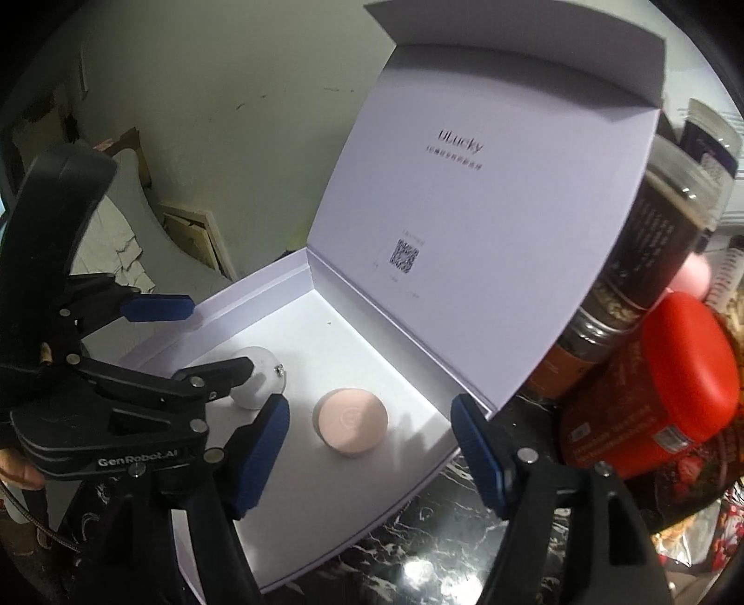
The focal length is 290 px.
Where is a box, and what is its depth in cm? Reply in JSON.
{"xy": [261, 289], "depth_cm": 26.4}
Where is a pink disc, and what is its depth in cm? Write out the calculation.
Pixel: (351, 421)
Edges: (318, 434), (384, 406)
Span in the image = sqrt((384 - 318)^2 + (434 - 406)^2) = 72 px
Actual span: about 5.3 cm
Distance from the camera = focal length * actual span / span in the image = 290 * 5.3 / 72 = 21.3 cm
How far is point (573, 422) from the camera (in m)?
0.176
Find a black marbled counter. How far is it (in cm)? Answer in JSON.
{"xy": [419, 549], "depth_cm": 15.5}
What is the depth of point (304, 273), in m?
0.290
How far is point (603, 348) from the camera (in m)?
0.151
